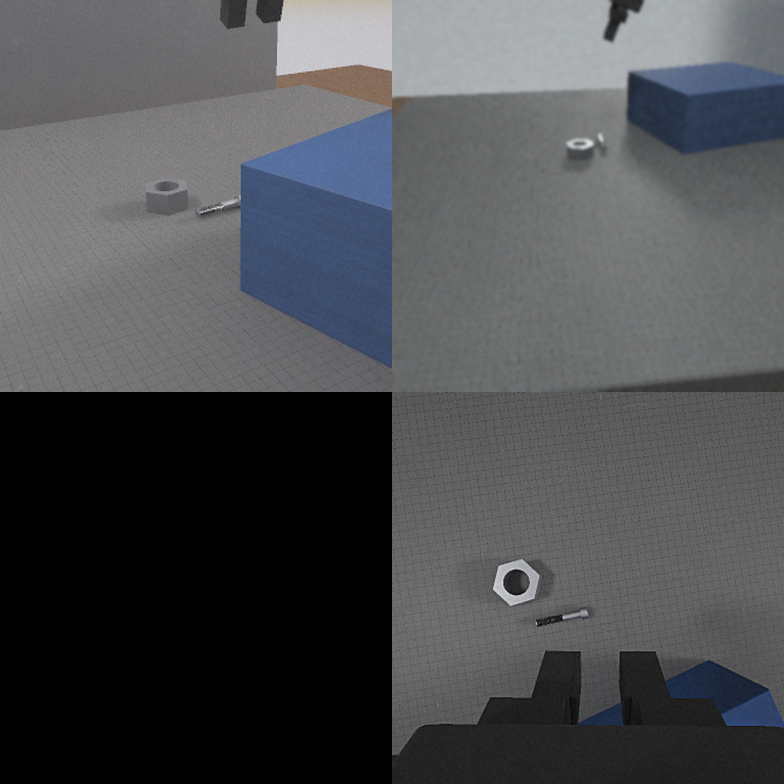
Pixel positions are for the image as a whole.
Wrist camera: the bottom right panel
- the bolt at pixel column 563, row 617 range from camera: 28 centimeters
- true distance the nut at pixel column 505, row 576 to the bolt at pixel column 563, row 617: 7 centimeters
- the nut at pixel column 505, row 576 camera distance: 28 centimeters
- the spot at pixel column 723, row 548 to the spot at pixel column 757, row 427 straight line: 13 centimeters
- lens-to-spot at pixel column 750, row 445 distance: 31 centimeters
